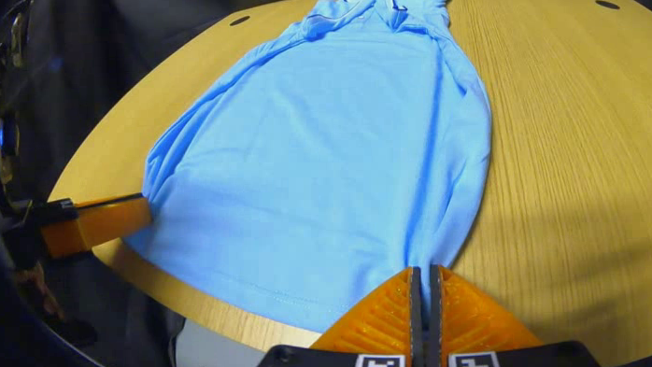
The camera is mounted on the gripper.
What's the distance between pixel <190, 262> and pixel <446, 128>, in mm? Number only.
241
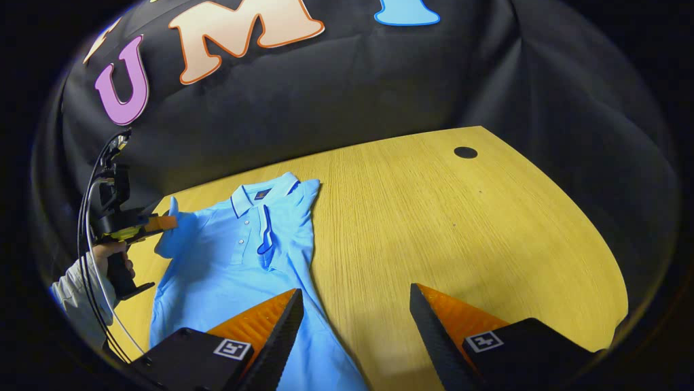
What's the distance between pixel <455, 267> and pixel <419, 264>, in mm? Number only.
50
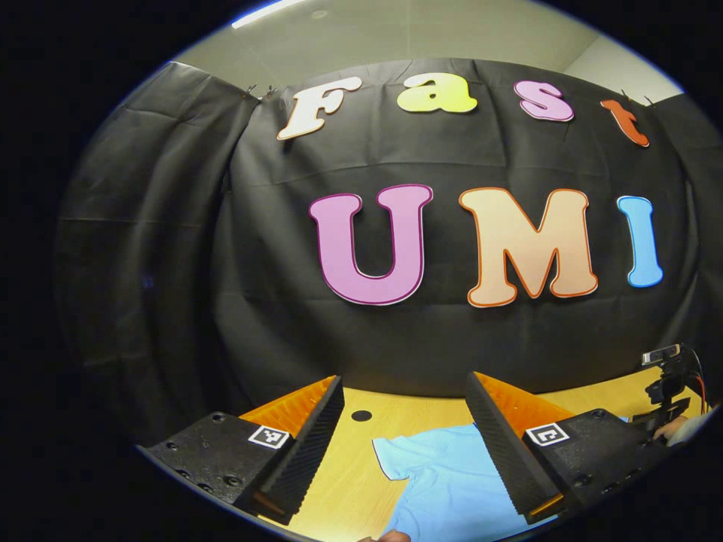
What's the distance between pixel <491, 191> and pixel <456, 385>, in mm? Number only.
558
